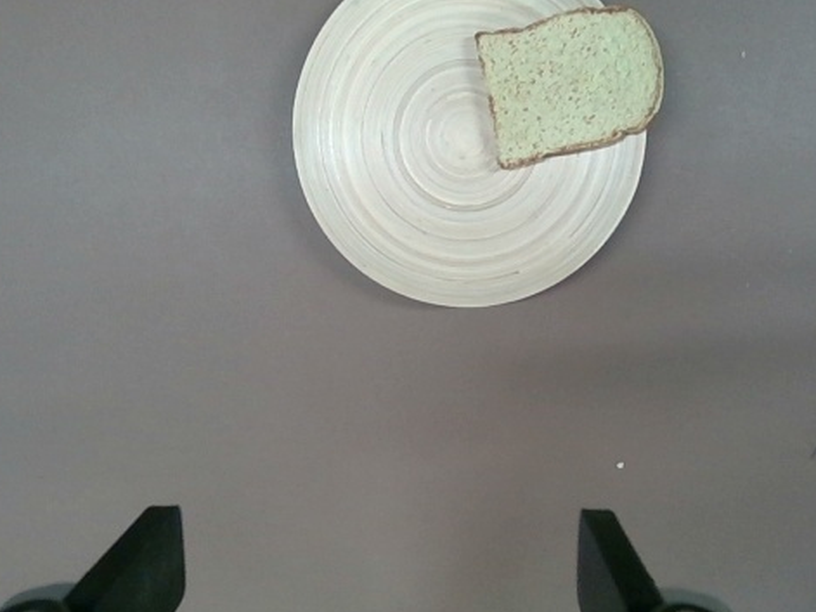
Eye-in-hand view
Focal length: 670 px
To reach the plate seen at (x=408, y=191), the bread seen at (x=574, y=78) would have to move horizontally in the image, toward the left.
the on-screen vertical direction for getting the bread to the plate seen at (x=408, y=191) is down
